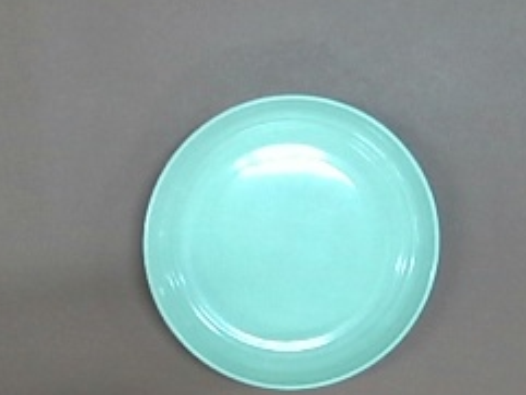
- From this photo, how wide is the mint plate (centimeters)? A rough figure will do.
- Somewhere near 20 cm.
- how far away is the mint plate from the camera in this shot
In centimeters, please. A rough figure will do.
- Roughly 59 cm.
